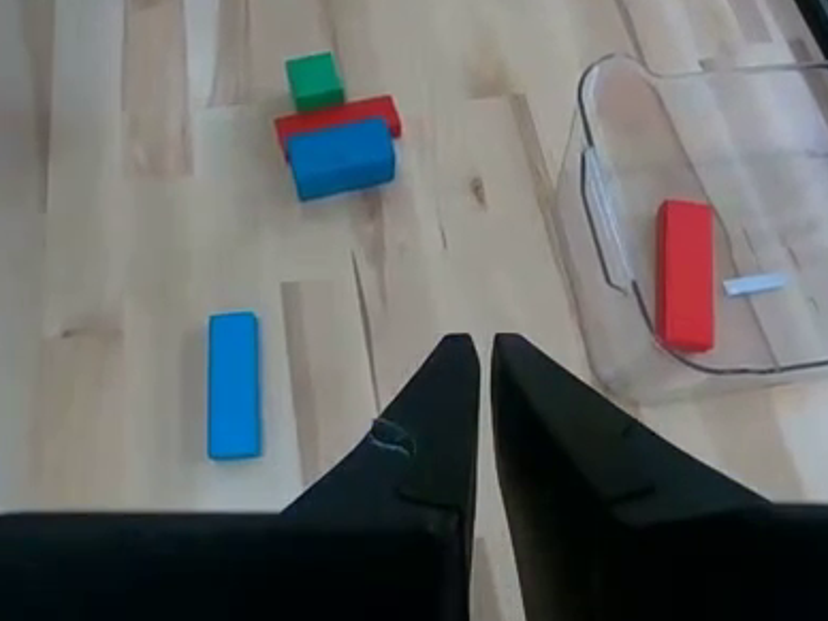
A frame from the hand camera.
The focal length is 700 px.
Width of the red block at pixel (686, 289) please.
~1.3 inches.
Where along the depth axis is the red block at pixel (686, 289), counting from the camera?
~15.5 inches.
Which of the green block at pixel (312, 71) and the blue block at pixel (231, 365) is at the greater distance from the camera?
The green block.
